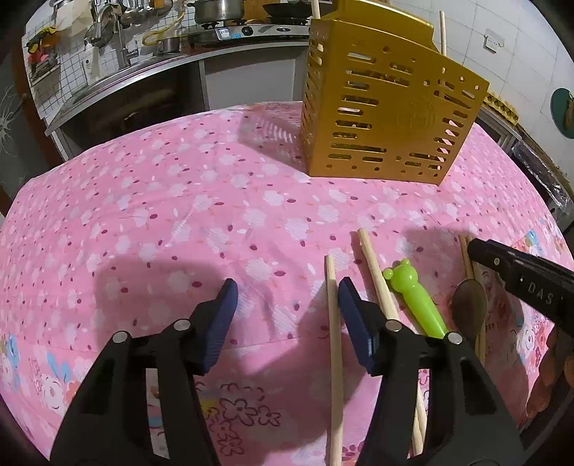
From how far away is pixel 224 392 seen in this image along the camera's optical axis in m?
0.088

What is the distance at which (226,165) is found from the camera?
186mm

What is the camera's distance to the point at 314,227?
15.1 cm

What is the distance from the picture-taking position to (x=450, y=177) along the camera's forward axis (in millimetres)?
204

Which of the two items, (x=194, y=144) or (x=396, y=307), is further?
(x=194, y=144)

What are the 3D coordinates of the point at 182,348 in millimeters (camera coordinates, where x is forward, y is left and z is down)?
(64, 37, 43)

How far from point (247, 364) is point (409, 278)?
106mm

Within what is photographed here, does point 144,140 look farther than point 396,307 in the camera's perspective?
Yes

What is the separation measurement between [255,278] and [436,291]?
0.124 meters

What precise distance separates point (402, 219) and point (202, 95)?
0.869 m

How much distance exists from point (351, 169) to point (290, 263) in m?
0.101

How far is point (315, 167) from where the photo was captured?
0.178 metres

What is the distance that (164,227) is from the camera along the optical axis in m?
0.144

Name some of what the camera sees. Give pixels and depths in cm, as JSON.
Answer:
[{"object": "green frog-handled utensil", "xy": [416, 301], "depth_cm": 11.3}, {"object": "dark wooden spoon", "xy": [468, 312], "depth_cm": 10.8}, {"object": "yellow slotted utensil holder", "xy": [387, 108], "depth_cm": 13.2}, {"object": "pink flowered cloth", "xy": [161, 215], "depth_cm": 15.0}]

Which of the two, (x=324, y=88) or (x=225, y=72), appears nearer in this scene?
(x=324, y=88)

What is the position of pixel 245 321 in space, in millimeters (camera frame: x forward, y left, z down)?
(112, 22, 51)

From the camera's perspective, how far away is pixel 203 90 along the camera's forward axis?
701mm

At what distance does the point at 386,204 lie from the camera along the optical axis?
16.9cm
